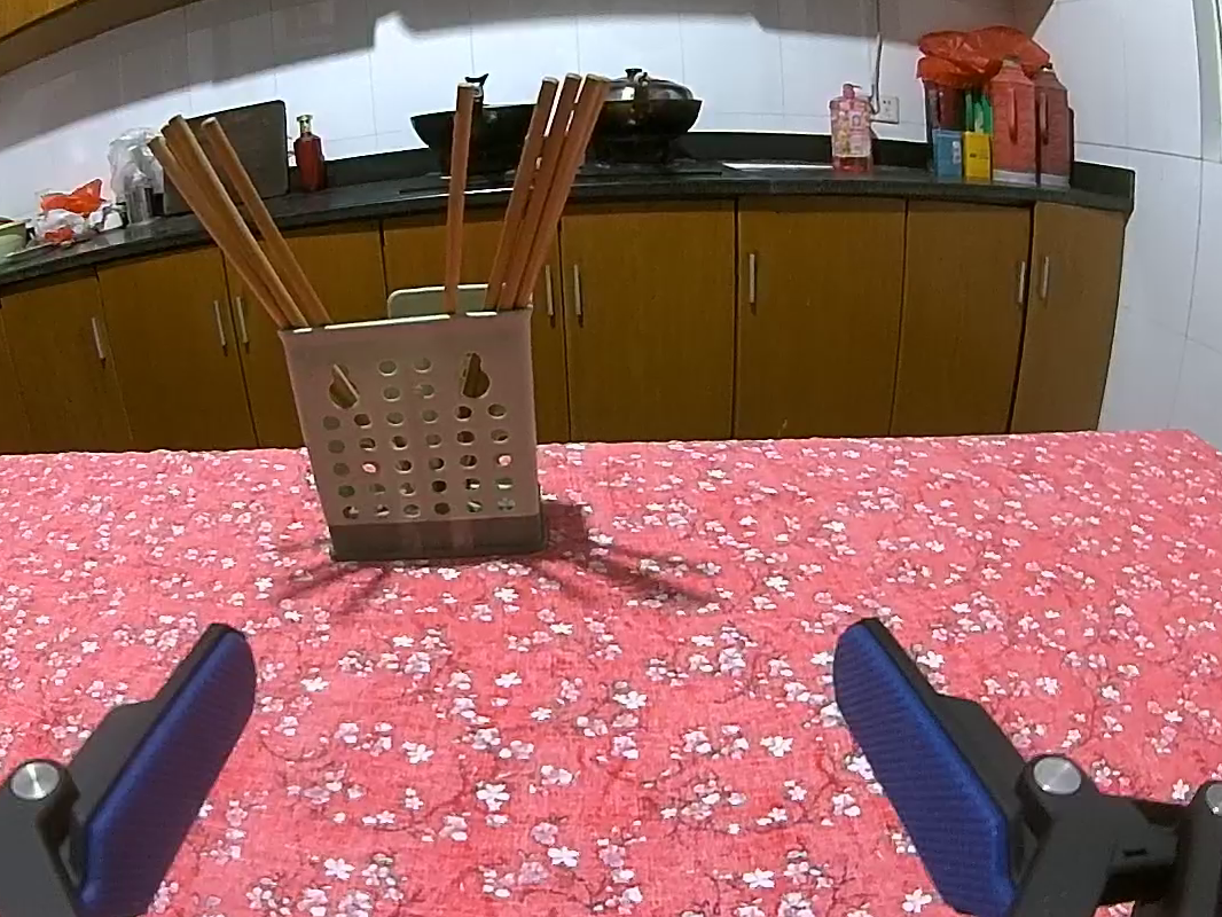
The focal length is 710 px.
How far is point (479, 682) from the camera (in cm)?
30.8
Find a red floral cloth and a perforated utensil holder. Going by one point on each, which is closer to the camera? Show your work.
Red floral cloth: at (546, 870), depth ≈ 21.4 cm
Perforated utensil holder: at (418, 415), depth ≈ 37.3 cm
Comparison: 21.4 < 37.3
Answer: red floral cloth
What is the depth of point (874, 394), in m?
1.592
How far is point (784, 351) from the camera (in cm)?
155.0
